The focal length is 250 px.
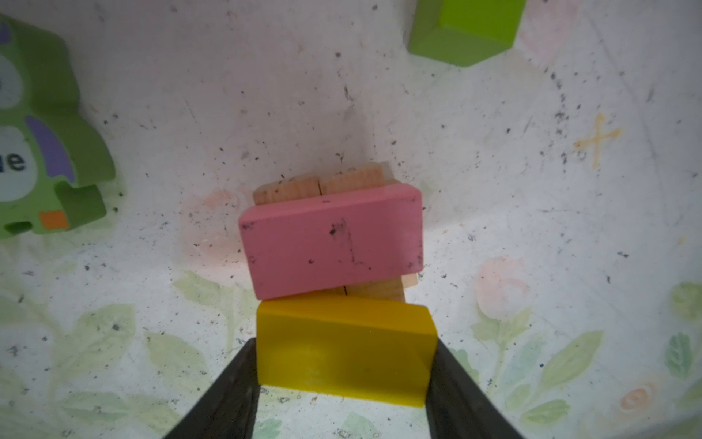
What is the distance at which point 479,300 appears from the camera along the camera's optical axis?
0.492 ft

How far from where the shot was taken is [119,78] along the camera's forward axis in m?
0.102

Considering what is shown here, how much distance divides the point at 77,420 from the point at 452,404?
210 millimetres

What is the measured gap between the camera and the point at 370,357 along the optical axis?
0.269 ft

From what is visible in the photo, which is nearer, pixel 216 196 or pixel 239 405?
pixel 239 405

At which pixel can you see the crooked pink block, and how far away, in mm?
(330, 239), 81 mm

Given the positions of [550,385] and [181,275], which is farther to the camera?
[550,385]

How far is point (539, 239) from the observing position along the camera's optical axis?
0.468ft

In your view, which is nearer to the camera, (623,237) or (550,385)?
(623,237)

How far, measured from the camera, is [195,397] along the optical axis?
0.148 meters

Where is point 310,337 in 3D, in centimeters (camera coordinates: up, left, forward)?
(-3.9, 1.1, 8.2)

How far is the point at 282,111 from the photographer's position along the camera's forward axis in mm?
111

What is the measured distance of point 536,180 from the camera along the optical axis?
0.435 ft

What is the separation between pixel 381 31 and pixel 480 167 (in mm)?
78

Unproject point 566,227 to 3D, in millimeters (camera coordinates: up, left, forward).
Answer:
(-9, -129, 142)

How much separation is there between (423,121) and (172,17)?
113 mm

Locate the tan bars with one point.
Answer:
(341, 183)

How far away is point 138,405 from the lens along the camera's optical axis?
0.145 m

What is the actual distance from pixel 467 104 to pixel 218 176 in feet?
0.401
